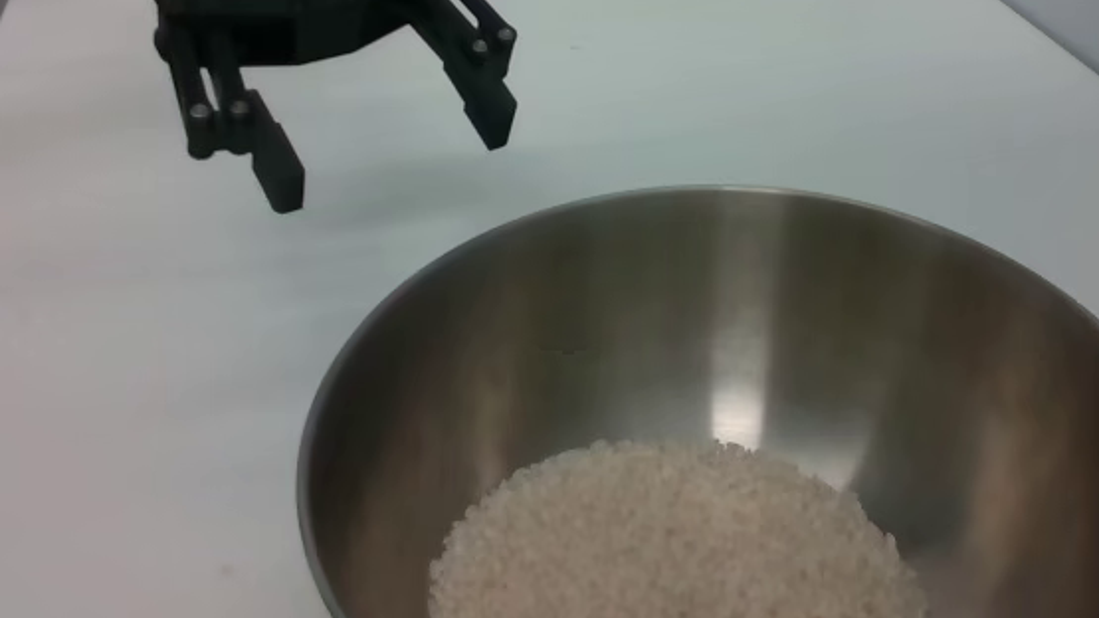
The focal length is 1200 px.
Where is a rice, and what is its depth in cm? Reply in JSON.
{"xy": [674, 567], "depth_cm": 37.6}
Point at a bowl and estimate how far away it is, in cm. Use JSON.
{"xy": [793, 308], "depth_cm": 40.7}
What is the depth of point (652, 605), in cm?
36.3
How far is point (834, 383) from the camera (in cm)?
40.2
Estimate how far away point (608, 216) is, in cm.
39.9
